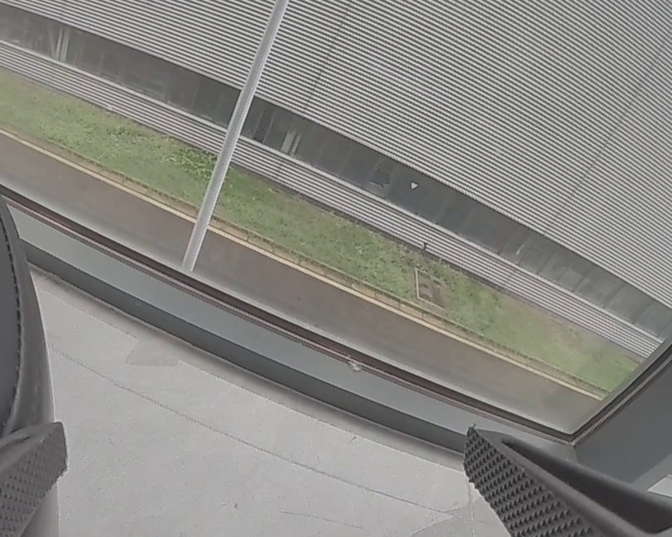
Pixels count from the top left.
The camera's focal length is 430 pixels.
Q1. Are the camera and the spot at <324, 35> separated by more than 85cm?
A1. no

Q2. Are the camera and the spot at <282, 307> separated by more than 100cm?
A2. no

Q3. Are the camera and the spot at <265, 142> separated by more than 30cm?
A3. yes

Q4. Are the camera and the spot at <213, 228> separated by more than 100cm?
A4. no

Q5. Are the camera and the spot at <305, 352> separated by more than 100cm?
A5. no

